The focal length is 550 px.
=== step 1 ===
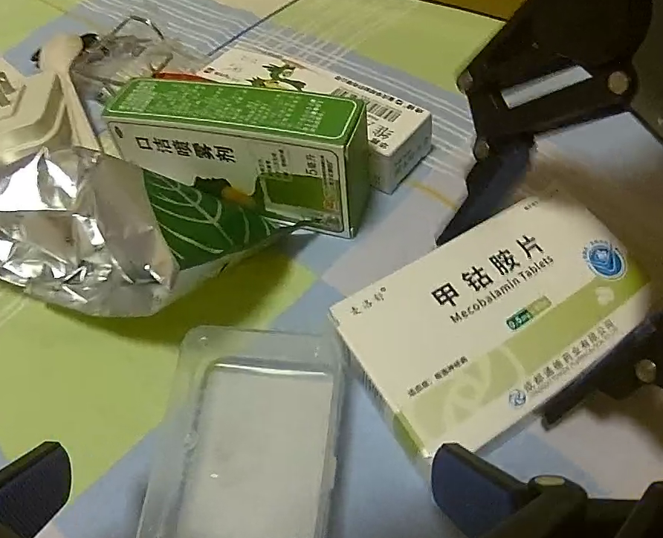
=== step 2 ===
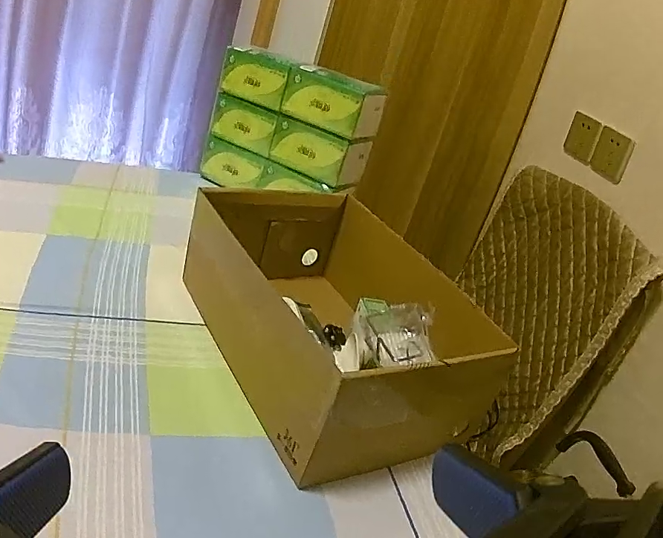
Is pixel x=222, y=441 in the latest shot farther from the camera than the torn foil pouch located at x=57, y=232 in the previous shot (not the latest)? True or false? true
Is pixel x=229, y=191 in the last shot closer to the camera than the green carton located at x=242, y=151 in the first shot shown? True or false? false
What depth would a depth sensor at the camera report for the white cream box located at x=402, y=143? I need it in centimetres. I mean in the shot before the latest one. 25 centimeters
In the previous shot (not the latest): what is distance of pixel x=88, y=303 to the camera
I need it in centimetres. 20 centimeters
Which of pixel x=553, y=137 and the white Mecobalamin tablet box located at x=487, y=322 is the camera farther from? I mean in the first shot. pixel x=553, y=137
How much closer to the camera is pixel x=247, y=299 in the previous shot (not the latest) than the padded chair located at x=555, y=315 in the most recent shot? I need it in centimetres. 73 centimeters
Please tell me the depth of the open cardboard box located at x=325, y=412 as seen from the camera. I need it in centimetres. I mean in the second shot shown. 41 centimeters
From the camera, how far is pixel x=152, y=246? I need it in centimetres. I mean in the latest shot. 73 centimeters
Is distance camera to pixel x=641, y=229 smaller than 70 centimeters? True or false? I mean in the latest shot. false
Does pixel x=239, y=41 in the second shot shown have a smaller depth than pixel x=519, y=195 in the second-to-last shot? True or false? false
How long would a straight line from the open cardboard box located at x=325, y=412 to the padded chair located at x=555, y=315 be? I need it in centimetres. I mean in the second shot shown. 69 centimeters
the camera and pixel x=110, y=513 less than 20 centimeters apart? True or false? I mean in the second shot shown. false
